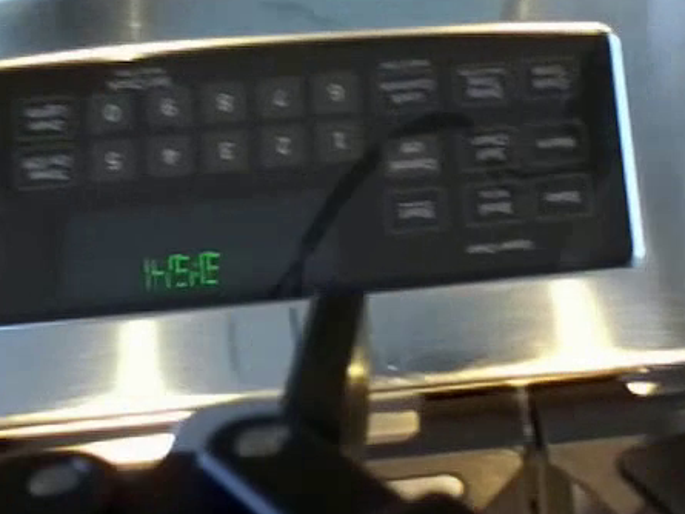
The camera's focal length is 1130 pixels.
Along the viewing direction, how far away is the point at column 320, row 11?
Maybe 15.4 inches.
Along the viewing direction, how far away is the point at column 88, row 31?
Maybe 15.6 inches.
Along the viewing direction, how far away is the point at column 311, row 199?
Maybe 15.2 inches.
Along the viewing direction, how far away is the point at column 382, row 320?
Maybe 14.8 inches.
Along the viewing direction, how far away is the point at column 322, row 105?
Maybe 15.3 inches.
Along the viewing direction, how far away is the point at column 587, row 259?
Maybe 14.7 inches.
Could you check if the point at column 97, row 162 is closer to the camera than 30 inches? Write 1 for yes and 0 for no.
1
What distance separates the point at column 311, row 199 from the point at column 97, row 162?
Approximately 2.9 inches.
